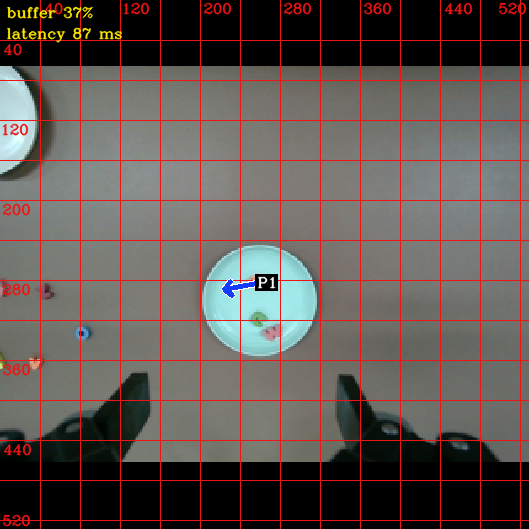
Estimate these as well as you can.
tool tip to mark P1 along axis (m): 0.410
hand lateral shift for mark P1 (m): left by 0.061
